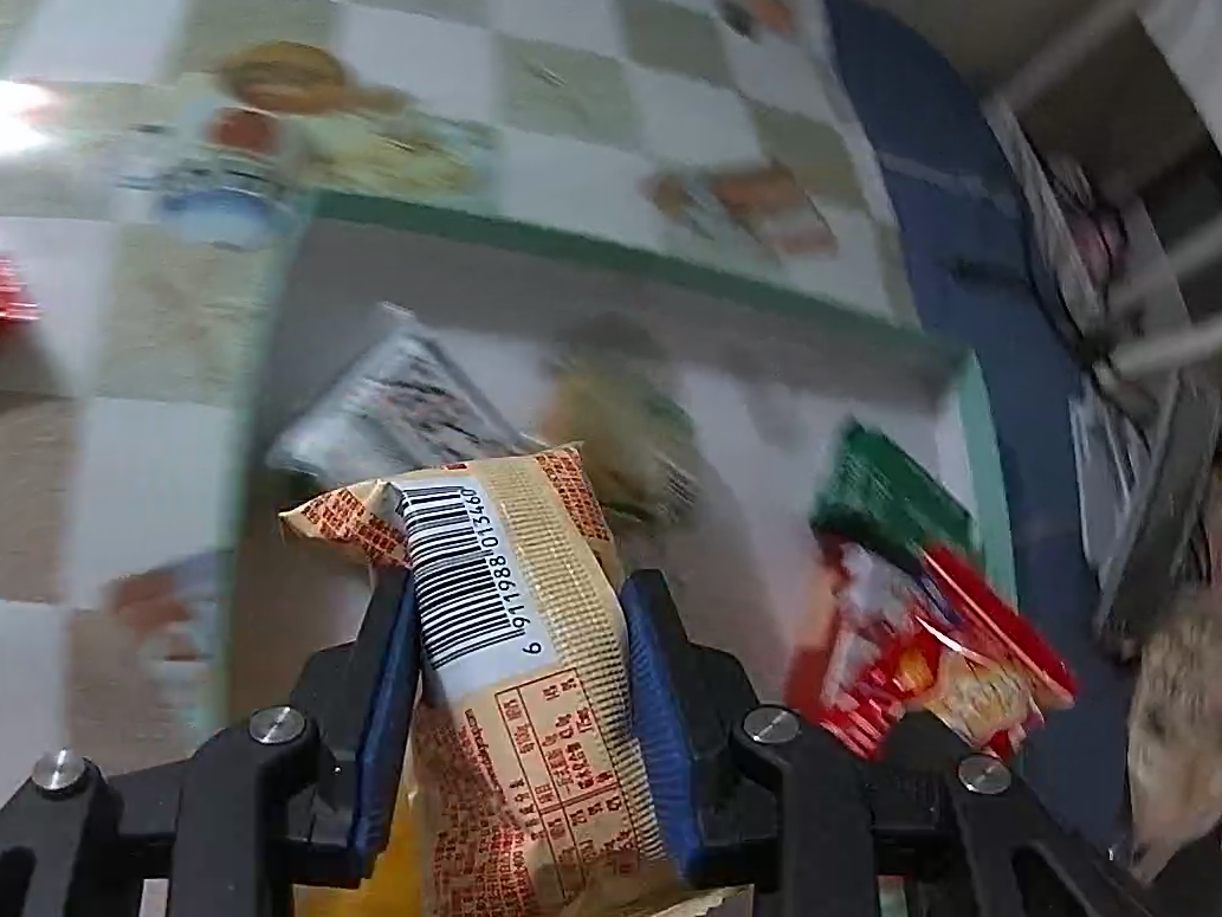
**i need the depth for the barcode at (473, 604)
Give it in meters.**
Approximately 0.109 meters.

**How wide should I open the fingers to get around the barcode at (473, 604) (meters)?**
Approximately 0.016 meters.

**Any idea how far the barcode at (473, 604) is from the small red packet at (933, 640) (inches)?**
Approximately 6.5 inches.

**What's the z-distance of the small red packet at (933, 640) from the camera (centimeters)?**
Approximately 19.0 centimeters.

